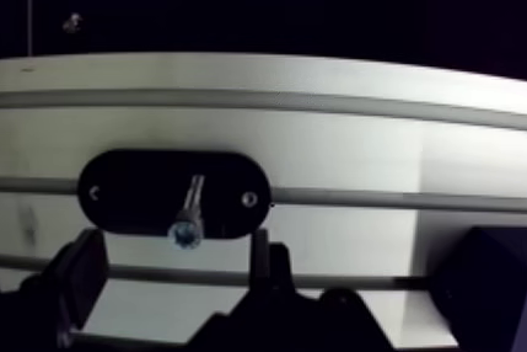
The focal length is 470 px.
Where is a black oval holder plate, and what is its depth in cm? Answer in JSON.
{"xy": [134, 181], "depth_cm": 23.8}
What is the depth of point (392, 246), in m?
0.26
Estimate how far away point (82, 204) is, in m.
0.24
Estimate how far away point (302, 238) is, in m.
0.26
